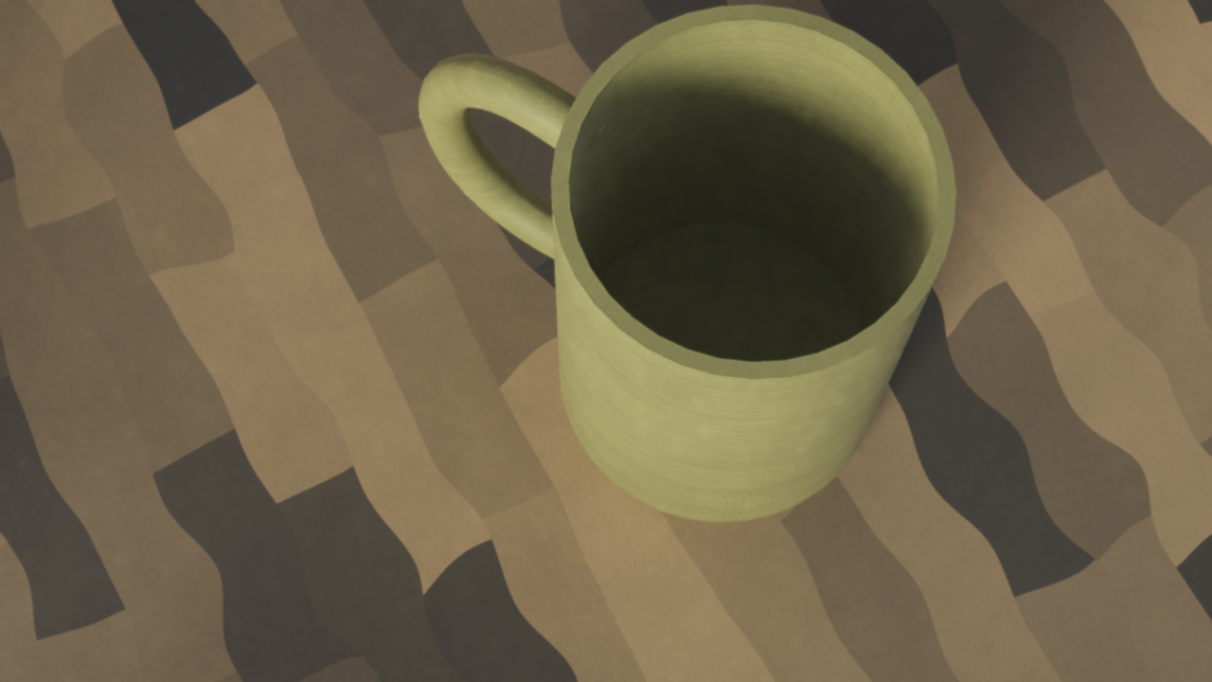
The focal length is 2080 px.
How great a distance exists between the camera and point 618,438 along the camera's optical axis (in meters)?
0.407

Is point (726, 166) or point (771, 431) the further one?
point (726, 166)

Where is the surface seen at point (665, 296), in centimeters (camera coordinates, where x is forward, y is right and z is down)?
(45.0, 1.3, -1.0)

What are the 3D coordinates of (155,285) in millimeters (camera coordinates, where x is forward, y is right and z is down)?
(454, -98, -12)

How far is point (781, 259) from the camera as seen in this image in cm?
45.3

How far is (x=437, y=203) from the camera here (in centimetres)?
46.1

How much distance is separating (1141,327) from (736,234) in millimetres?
90

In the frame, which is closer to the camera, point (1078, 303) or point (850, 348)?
point (850, 348)

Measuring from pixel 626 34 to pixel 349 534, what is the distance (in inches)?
5.13

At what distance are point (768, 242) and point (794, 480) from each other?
0.204ft

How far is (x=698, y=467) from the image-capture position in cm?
39.9

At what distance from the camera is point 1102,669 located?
1.407 ft

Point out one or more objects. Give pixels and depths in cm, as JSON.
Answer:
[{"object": "mug", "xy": [719, 243], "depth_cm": 45.4}]

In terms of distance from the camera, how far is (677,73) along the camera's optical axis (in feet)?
1.245

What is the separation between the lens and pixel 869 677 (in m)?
0.428

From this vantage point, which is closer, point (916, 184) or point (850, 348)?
point (850, 348)

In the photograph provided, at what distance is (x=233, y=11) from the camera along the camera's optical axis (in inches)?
18.72

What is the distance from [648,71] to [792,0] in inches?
4.53
